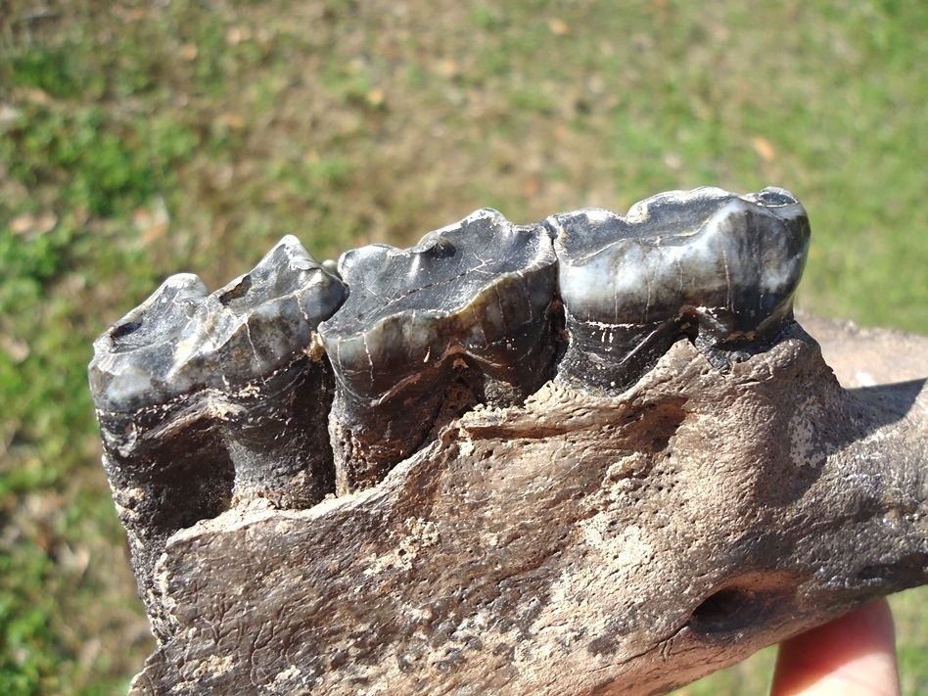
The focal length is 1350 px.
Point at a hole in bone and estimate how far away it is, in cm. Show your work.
Pixel: (742, 602)
Edge pixels: (687, 626), (794, 579)
Size in pixels = √((794 - 687)² + (626 - 579)²) = 117 px
Real size ≈ 1.2 cm
Distance from the camera = focal length · real size / size in pixels = 1350 · 1.2 / 117 = 13.8 cm
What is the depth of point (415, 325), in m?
0.12
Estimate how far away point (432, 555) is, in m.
0.13
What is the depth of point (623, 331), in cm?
12.3
